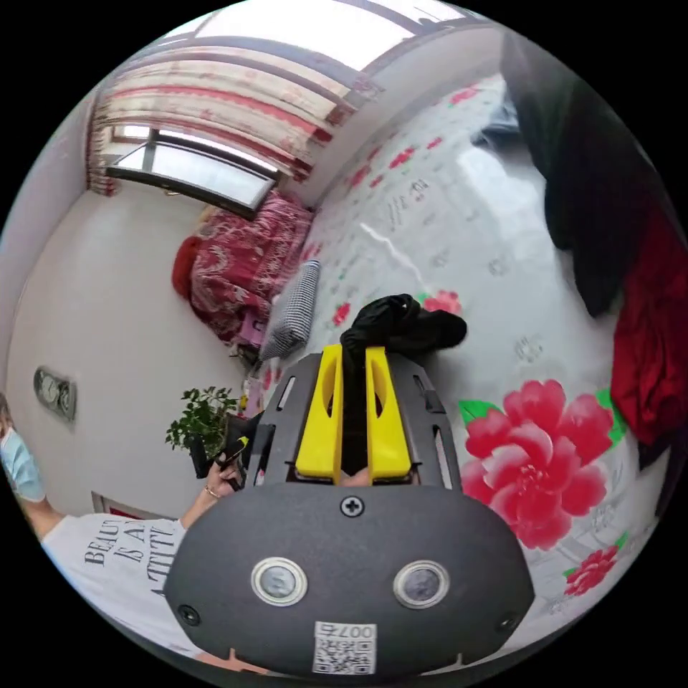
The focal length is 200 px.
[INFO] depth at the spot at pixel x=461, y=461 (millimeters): 234
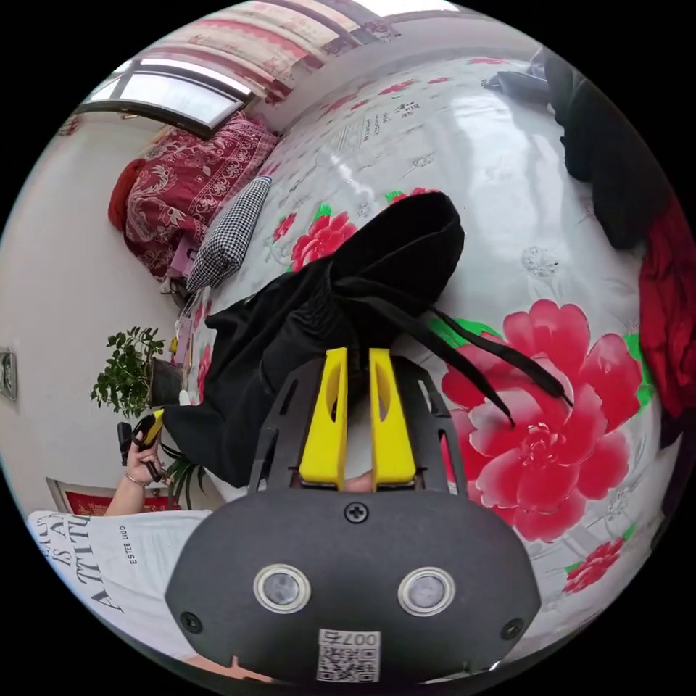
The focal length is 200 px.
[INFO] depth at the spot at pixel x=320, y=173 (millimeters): 407
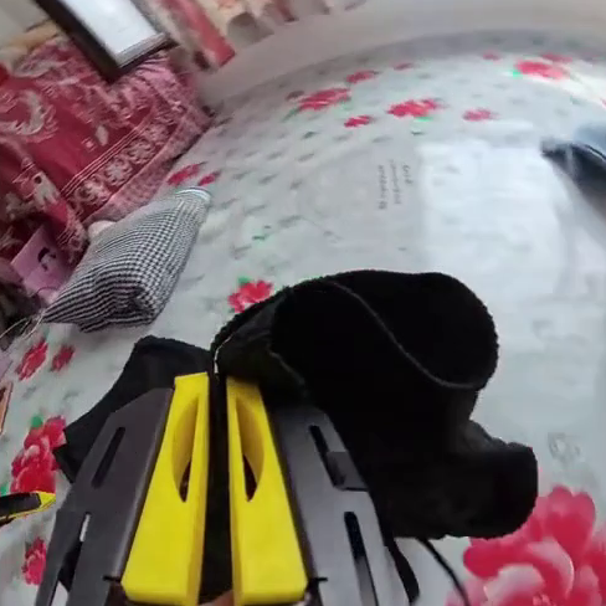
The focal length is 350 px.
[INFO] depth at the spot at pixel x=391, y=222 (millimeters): 639
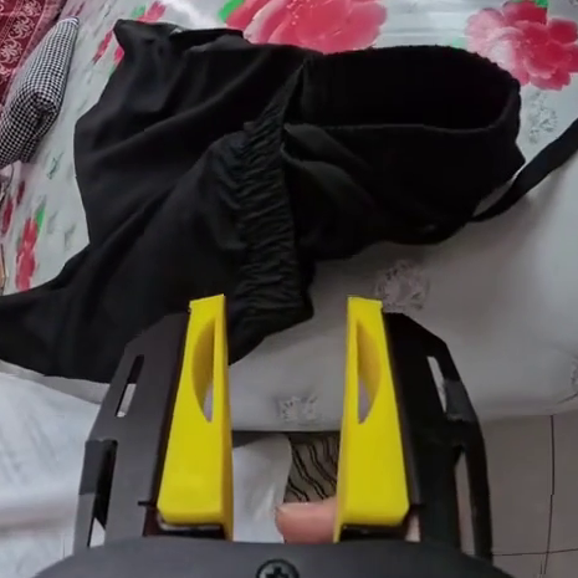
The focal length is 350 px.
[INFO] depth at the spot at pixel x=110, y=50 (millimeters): 581
